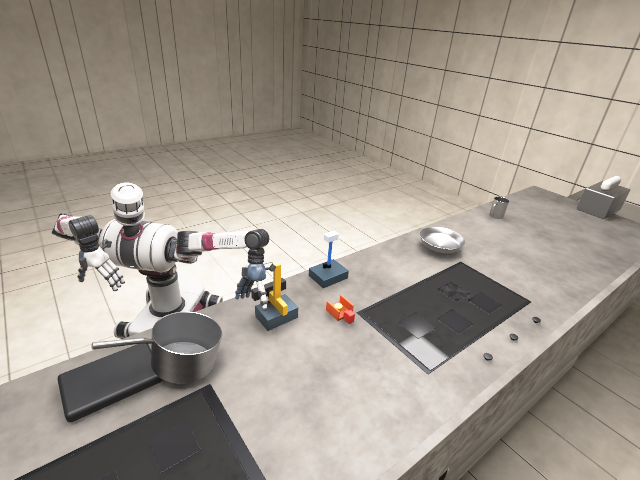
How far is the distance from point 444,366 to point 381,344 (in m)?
0.258

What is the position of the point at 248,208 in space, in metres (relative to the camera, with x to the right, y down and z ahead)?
(-0.864, -0.381, 4.604)

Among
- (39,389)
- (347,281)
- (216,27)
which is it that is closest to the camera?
(39,389)

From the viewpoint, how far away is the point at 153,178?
5.201 metres

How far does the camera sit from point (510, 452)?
2.170m

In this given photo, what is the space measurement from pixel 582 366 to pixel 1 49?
23.238 feet

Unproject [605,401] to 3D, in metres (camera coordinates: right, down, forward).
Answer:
(1.884, 1.066, 2.513)

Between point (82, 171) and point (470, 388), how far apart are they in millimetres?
5627

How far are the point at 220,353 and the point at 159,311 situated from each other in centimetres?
82.7

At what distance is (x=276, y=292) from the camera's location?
63.06 inches

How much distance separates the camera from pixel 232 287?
328.9cm

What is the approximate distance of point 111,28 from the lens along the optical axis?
5.370 meters

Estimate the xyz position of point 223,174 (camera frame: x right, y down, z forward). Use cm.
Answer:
(-139.0, -94.3, 548.4)

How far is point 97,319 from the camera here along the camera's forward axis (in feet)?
9.387

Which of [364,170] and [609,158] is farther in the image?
[364,170]

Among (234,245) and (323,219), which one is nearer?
(234,245)

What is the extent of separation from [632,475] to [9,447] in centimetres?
290.1

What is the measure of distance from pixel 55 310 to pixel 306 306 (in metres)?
2.287

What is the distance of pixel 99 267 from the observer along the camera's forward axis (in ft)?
4.462

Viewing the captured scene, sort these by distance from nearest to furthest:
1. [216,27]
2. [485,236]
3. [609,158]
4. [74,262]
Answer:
1. [485,236]
2. [74,262]
3. [609,158]
4. [216,27]

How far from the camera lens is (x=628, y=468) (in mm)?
2134

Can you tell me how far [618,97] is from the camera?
3643mm
